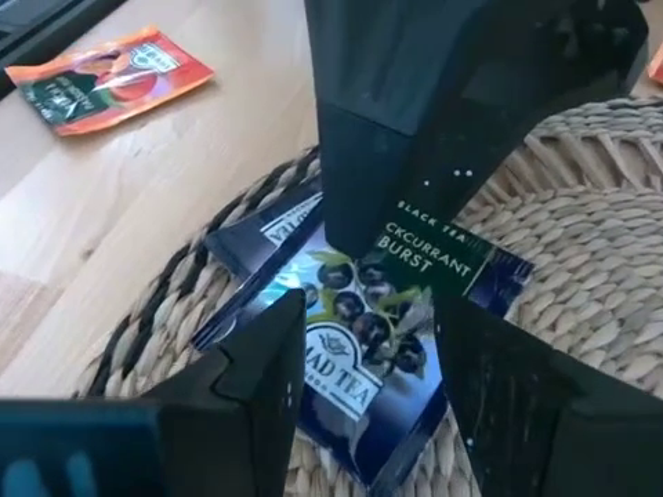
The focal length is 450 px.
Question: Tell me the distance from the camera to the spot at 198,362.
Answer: Roughly 7.0 cm.

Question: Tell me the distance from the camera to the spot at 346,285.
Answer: Roughly 13.3 cm.

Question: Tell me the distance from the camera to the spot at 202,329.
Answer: Roughly 12.9 cm.

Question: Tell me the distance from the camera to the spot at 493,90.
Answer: Roughly 13.4 cm.

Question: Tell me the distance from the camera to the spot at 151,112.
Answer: Roughly 20.0 cm.

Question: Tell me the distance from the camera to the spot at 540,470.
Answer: Roughly 6.5 cm.

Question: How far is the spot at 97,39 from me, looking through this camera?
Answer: About 23.4 cm from the camera.

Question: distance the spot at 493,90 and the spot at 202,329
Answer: Roughly 11.1 cm in a straight line.

